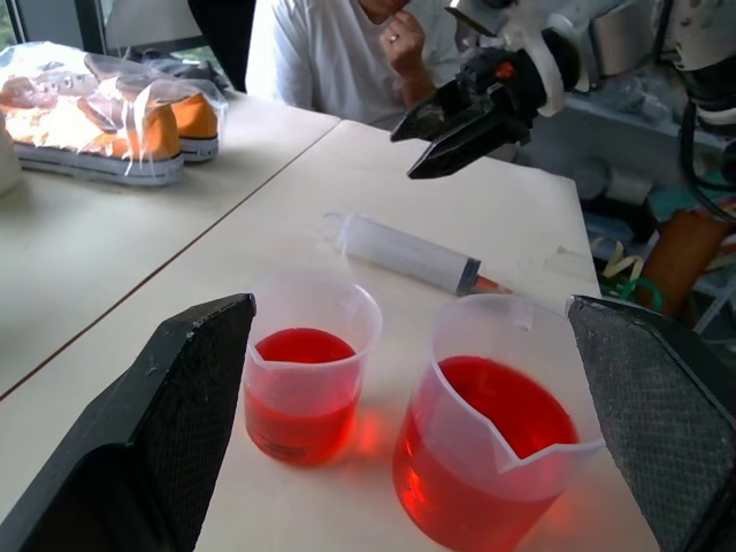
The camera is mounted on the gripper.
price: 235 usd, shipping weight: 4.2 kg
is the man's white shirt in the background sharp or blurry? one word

blurry

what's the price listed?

the listed price is 235 usd.

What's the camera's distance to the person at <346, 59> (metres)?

0.919 m.

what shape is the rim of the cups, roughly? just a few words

round with a pouring spout

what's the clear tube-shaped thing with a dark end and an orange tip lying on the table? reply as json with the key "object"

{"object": "syringe"}

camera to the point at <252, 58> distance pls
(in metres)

0.930 m.

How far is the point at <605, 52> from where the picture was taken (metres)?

Roughly 0.295 m from the viewpoint.

